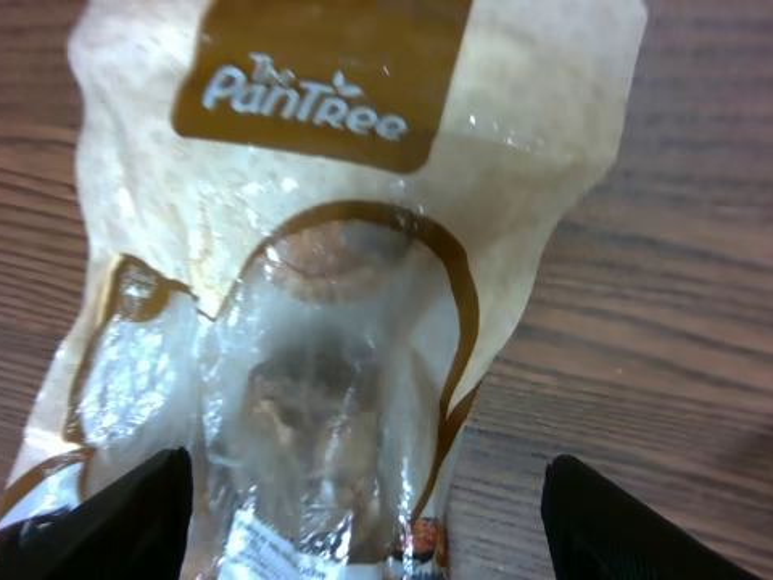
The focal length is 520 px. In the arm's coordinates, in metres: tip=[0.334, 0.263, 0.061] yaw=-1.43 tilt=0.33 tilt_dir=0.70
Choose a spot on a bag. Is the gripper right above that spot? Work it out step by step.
Bag: at (342, 152)
Going straight down, the gripper lands at: (404, 393)
Offset right in the picture ≈ -0.015 m
Offset up in the picture ≈ 0.062 m
Picture right, in the arm's axes = (cos(yaw), sin(yaw)) = (cos(-1.43), sin(-1.43)) = (0.140, -0.990)
Picture up, in the arm's axes = (-sin(yaw), cos(yaw)) = (0.990, 0.140)
Move = offset right * picture right + offset up * picture up = -0.015 * (0.140, -0.990) + 0.062 * (0.990, 0.140) = (0.059, 0.024) m
Target = tip + move = (0.334, 0.263) + (0.059, 0.024) = (0.393, 0.287) m
Distance to move = sqrt(0.059^2 + 0.024^2) = 0.064 m
Lined up (within 0.02 m)? 0.064 >= 0.02, so no
